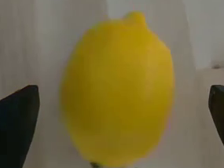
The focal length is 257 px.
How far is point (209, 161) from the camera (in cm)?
13.9
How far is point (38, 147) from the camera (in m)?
0.140
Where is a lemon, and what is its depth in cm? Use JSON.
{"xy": [118, 89], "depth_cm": 9.8}
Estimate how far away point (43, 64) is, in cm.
14.9
